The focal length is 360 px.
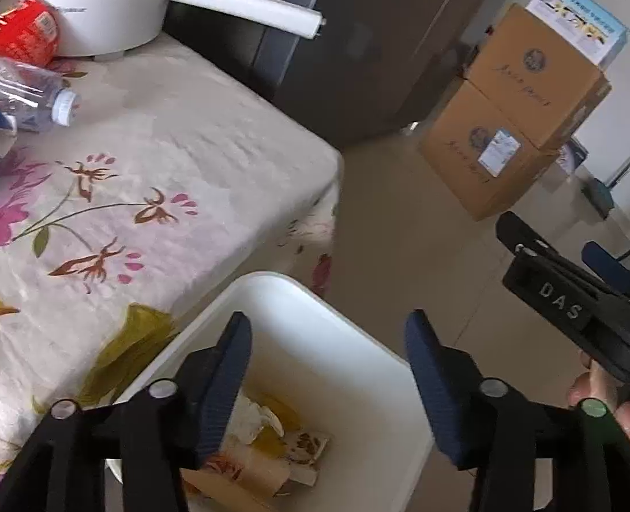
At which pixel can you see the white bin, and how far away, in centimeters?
(365, 457), 35.3 centimeters

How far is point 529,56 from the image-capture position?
717 mm

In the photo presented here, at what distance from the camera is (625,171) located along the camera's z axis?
1.656 metres

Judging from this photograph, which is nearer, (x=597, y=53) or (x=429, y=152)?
(x=597, y=53)

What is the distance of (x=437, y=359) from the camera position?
0.300 ft

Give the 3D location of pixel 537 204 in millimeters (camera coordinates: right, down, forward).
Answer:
(973, -214, 1328)

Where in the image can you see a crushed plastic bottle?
[2,85]

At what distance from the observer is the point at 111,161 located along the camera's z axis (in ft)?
0.832

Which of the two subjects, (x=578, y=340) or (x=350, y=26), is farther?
(x=350, y=26)

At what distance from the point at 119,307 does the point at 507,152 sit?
0.992 meters

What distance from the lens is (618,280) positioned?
0.184 meters

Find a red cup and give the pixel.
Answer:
[22, 36]

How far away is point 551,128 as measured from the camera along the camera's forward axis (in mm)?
742

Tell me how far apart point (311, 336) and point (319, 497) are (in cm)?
21.0

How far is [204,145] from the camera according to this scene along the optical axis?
30.4 centimetres

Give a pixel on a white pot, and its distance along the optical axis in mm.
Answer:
(105, 1), 261 mm

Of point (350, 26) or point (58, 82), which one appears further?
point (350, 26)

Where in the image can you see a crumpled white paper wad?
[250, 414]

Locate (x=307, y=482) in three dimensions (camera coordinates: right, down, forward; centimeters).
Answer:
(-1.2, 28.9, 38.7)

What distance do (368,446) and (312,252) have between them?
0.238m

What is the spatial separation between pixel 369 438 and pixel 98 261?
0.336 meters

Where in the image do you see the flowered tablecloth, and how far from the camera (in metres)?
(117, 197), 0.238 metres

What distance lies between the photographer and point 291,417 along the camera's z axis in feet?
1.552
